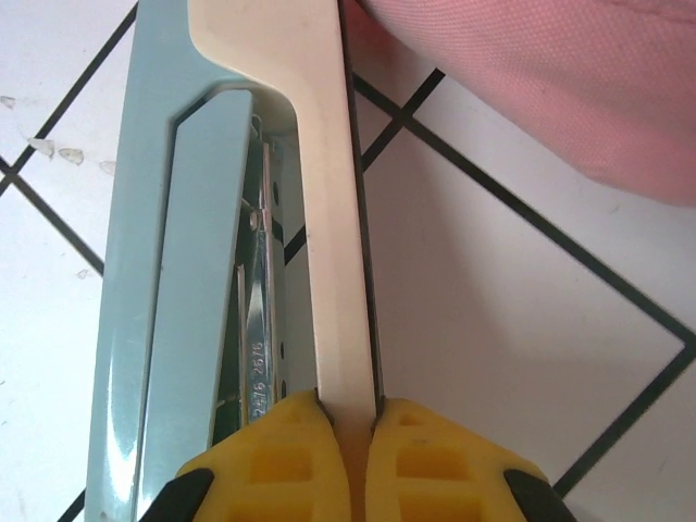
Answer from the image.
**How far is the stapler @ column 186, row 250 from me, looking through this camera? Measure in millimeters. Just the number.**
93

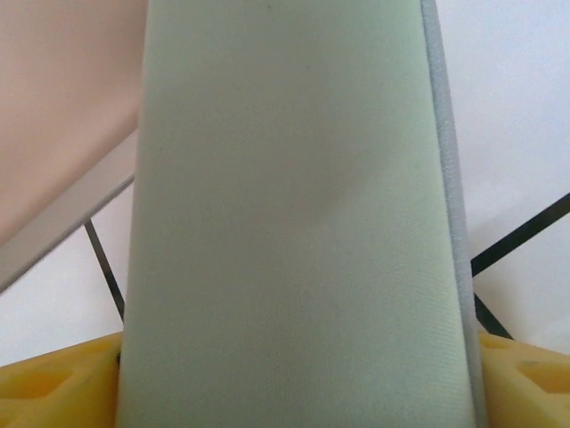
**How far is the point at column 194, row 50 from me, looking through this camera? Measure in millimeters. Just the number.**
78

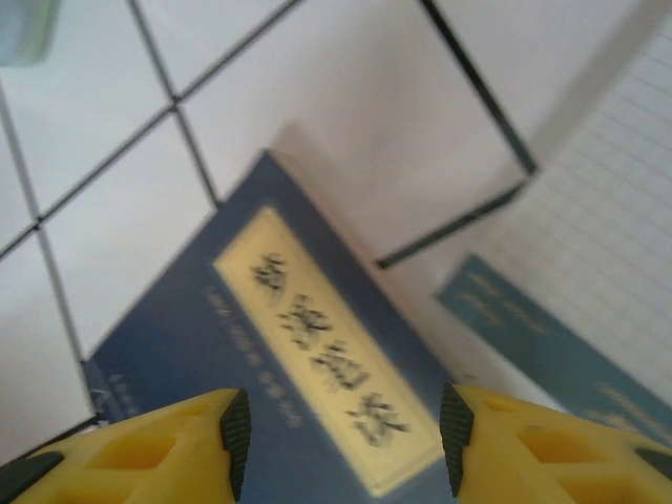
**How far is the teal-and-white notebook @ column 567, row 315 from me, looking through this camera? Measure in millimeters. Just the number.**
99

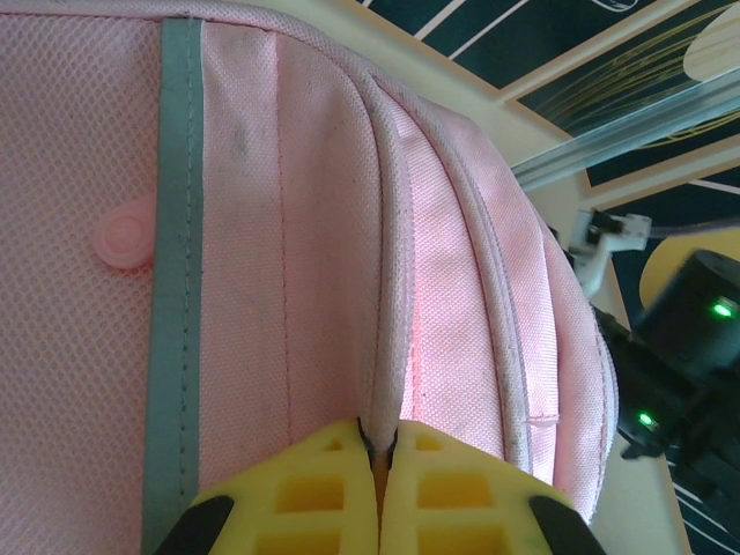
**How far is the bag @ column 290, row 231 from me, looking through this camera? Measure in millimeters. Just the number.**
116

